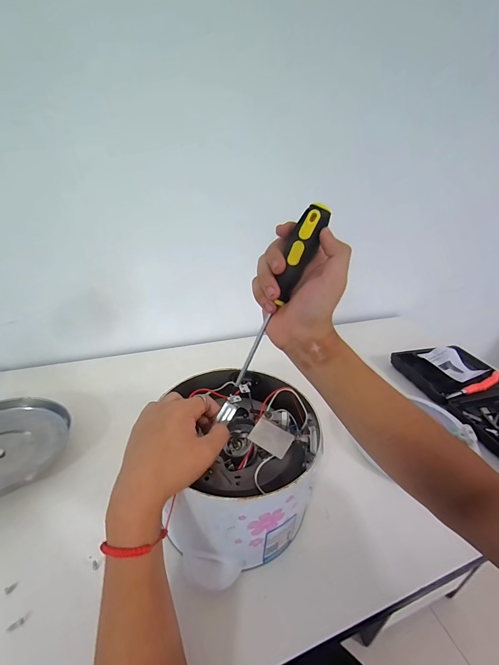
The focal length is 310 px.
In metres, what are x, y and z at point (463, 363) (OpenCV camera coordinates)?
(0.513, 0.074, 0.736)

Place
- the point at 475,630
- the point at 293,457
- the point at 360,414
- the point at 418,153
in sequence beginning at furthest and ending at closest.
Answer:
the point at 418,153
the point at 475,630
the point at 293,457
the point at 360,414

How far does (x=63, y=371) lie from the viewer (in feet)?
2.148

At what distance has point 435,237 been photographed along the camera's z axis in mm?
1383

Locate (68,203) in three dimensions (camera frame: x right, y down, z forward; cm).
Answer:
(-59.1, -42.0, 100.3)

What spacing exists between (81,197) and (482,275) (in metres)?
1.537

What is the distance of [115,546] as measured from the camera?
0.255 m

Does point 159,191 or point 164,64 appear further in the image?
point 159,191

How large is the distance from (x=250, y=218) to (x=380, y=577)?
3.446 ft

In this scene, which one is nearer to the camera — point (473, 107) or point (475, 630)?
point (475, 630)

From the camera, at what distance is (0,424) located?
0.494 meters

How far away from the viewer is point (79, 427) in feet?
1.704

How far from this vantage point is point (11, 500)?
40.5cm

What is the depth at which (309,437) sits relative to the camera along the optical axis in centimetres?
39.0

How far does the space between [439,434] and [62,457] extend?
0.515m

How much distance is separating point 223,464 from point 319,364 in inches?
6.62

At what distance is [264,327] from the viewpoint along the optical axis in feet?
1.133

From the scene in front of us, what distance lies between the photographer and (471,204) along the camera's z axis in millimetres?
1293

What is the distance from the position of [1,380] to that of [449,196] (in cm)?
163.1

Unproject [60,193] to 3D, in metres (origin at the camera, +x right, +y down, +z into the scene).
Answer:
(-0.609, -0.448, 0.989)

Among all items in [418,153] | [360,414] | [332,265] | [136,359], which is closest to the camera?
[332,265]

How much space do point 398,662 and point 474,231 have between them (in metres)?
1.517

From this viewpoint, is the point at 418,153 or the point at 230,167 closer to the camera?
the point at 230,167
